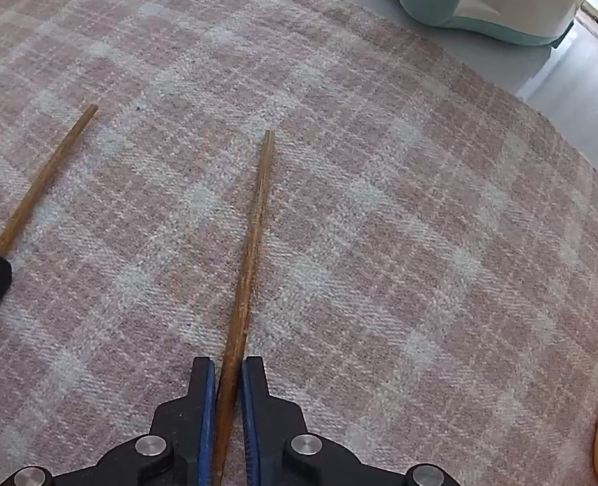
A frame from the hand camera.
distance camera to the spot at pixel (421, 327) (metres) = 0.136
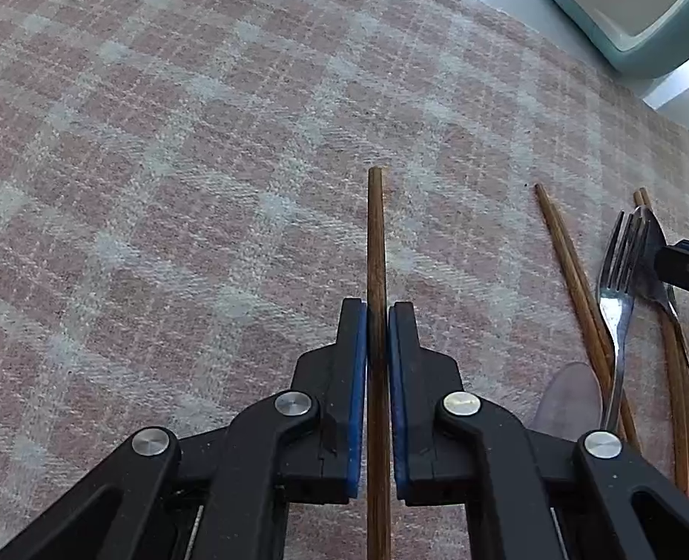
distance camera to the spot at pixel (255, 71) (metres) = 0.178
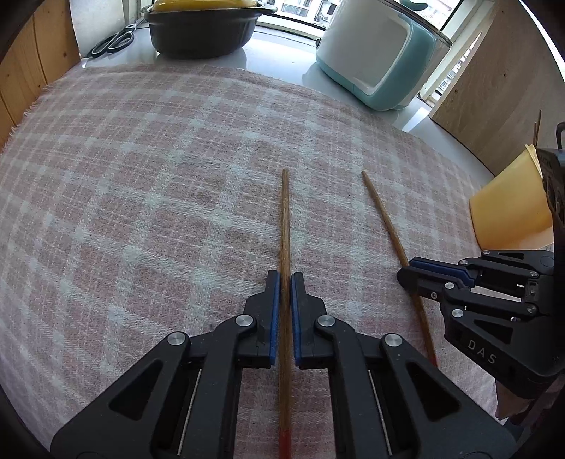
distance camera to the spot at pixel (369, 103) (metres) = 0.222
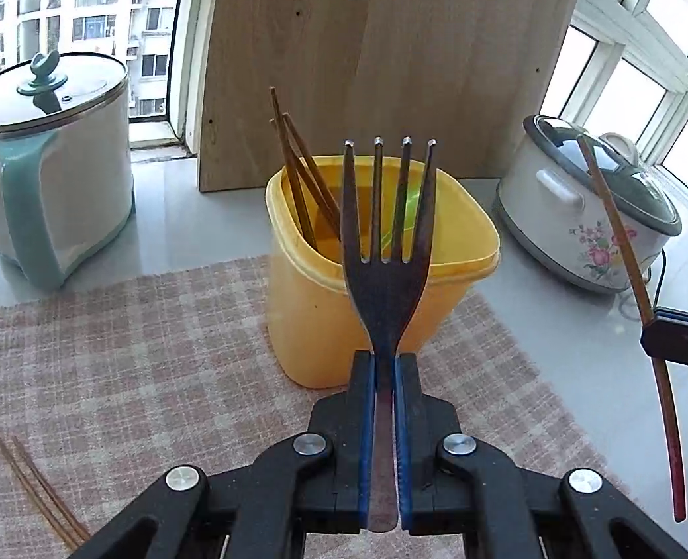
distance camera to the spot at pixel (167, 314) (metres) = 0.317
